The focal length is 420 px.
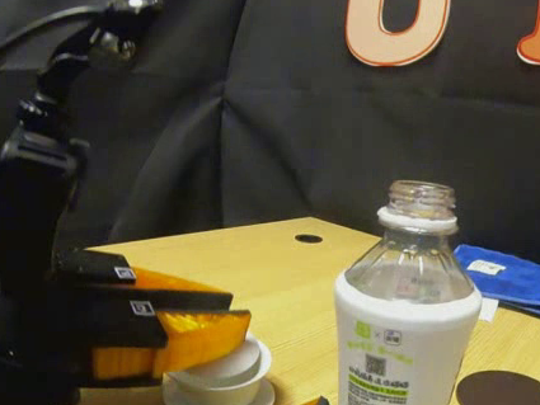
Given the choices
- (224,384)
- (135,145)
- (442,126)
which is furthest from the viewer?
(135,145)

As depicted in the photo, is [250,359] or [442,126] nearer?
[250,359]

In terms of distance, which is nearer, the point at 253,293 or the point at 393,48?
the point at 253,293

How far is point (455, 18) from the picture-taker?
1.819ft

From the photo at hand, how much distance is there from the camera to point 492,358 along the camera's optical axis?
31.7 cm

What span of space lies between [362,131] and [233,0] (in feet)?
1.91

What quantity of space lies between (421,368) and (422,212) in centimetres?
6.3

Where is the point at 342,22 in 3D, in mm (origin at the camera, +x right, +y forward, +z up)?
(115, 761, 421)

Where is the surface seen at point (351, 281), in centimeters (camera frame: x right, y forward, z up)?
(2.8, 13.7, -3.1)

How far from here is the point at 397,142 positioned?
0.68 meters

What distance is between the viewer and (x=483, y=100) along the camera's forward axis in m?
0.53

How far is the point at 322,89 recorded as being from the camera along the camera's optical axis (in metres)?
0.81

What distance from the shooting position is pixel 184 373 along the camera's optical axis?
24.9cm

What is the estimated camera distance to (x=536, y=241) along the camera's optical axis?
49.0 cm

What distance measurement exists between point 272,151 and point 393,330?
31.67 inches

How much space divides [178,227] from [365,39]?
674mm

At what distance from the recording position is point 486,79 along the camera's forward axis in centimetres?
52.5

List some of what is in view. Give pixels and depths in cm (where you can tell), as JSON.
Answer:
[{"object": "uncapped water bottle", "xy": [400, 361]}, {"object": "white teacup", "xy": [228, 389], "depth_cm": 24.3}, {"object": "dark round coaster", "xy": [503, 399], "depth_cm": 25.2}]
